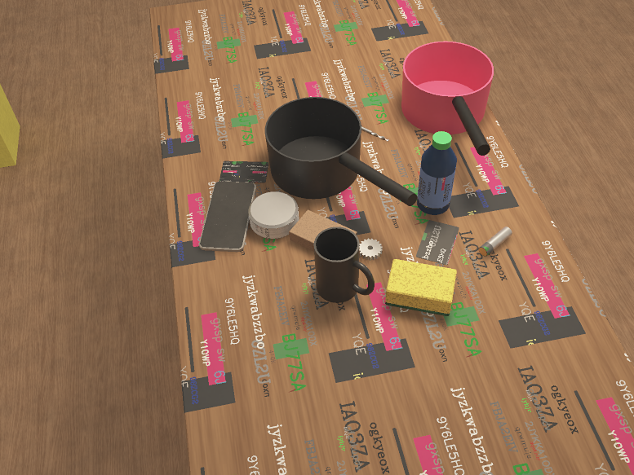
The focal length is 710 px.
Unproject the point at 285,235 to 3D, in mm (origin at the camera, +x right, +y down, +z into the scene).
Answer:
(-54, -3, 1201)

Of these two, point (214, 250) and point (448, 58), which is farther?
point (448, 58)

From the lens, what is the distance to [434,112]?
132.2 cm

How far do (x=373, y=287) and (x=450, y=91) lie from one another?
1.825 feet

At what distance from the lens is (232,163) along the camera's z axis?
1326 mm

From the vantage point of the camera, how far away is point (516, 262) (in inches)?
45.51

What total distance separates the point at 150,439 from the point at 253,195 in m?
0.761

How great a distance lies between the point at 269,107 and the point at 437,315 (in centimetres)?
58.0

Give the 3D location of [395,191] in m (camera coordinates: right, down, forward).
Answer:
(0.123, -0.072, 1.108)

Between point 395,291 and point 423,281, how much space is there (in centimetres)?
4.7

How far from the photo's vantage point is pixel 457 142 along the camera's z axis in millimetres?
1344

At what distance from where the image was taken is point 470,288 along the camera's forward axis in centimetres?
112.6

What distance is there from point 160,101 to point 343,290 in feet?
2.050

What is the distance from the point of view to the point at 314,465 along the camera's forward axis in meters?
0.949

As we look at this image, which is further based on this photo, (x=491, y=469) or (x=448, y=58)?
(x=448, y=58)

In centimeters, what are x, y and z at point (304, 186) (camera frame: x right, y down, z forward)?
(-2.1, -9.0, 123.8)

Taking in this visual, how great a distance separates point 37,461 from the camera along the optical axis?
166.7cm

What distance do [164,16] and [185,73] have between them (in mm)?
231

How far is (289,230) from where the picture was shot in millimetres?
1199

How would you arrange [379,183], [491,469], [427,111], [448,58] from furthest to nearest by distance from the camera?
[448,58]
[427,111]
[379,183]
[491,469]

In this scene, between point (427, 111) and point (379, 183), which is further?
point (427, 111)

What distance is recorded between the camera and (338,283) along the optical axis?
1078 mm

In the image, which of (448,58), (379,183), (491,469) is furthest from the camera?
(448,58)
